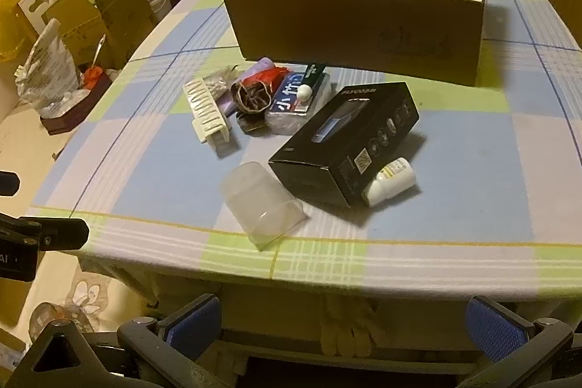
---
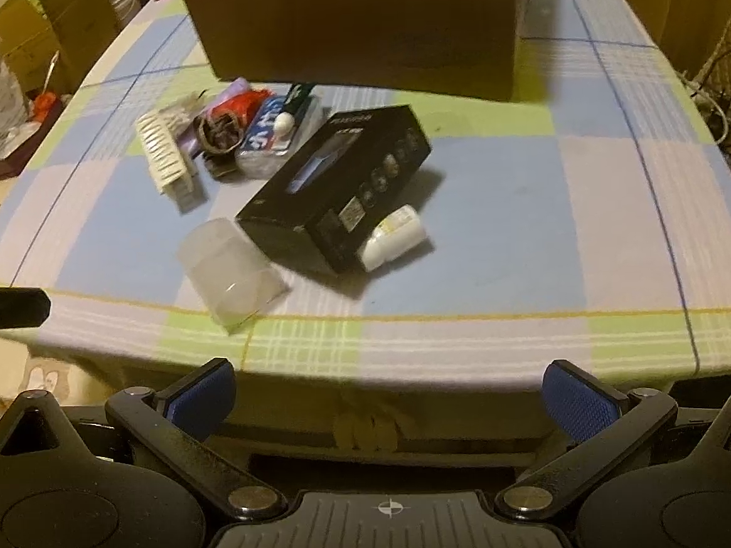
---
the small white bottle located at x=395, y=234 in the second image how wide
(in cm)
Maybe 2.6 cm.
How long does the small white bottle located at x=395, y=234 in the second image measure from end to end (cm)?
Maybe 4.9 cm.
